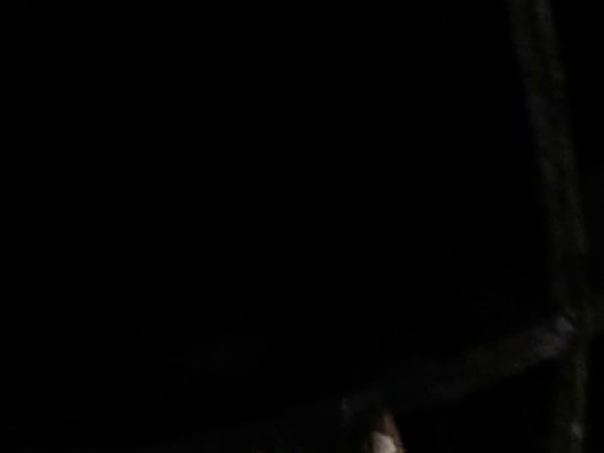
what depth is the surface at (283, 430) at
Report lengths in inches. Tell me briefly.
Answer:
The camera is 2.4 in from the surface at (283, 430).
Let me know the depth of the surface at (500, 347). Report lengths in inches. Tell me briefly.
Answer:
2.6 in.
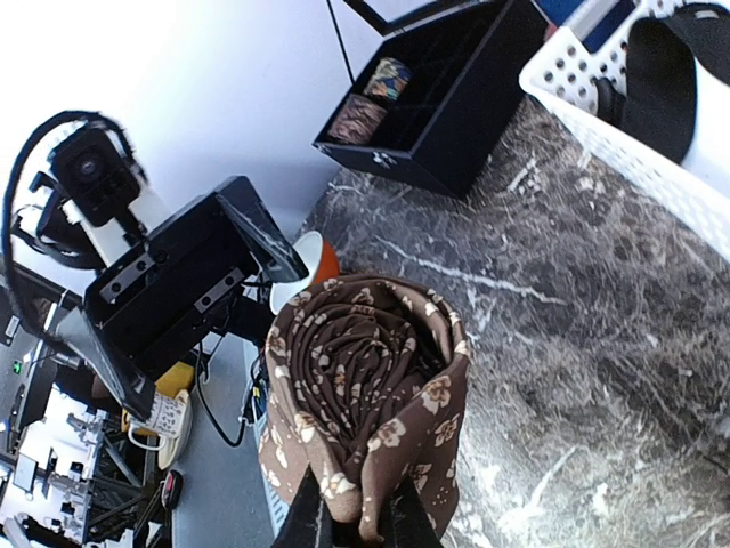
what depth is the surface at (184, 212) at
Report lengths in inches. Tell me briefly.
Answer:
The camera is 8.0 in from the surface at (184, 212).
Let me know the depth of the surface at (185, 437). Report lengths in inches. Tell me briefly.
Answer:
28.3 in.
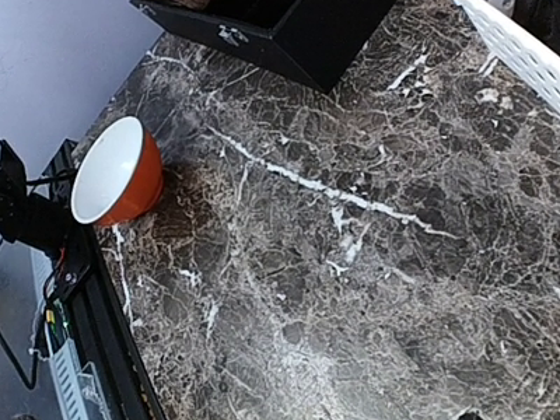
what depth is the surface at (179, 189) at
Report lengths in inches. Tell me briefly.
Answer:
The camera is 17.8 in from the surface at (179, 189).
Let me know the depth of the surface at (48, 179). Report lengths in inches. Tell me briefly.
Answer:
23.7 in.
